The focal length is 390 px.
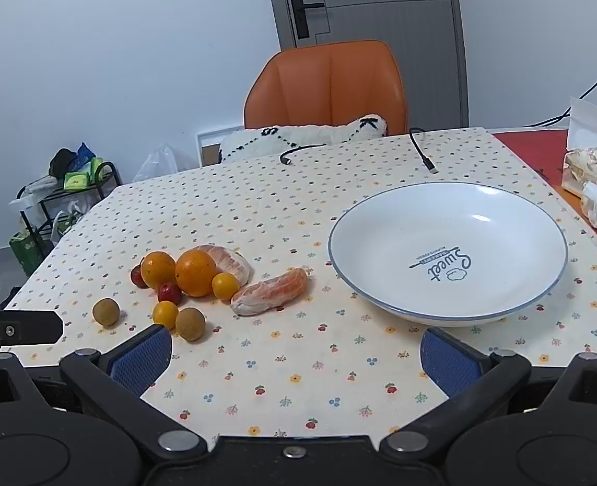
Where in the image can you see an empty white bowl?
[388,298]

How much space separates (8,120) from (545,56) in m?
2.678

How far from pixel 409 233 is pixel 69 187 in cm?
191.6

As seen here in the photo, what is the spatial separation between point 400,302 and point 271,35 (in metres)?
1.690

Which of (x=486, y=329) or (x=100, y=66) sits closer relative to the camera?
(x=486, y=329)

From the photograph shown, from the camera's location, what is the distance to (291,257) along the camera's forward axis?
1.292 ft

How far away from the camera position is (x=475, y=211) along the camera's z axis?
14.39 inches

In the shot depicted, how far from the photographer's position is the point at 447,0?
1.506 m

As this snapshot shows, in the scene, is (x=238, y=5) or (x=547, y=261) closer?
(x=547, y=261)

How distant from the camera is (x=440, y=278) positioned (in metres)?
0.317

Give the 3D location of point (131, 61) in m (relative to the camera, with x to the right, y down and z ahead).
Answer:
(-0.834, -0.905, 1.676)

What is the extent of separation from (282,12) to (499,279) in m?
1.688

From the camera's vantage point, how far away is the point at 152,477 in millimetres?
47

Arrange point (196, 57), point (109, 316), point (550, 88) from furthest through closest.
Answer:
point (196, 57)
point (550, 88)
point (109, 316)

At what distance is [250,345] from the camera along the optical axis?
0.981 feet

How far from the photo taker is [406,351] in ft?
0.870

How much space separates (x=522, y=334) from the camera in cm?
25.0

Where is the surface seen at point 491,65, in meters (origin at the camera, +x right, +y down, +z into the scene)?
(0.825, -0.753, 1.394)
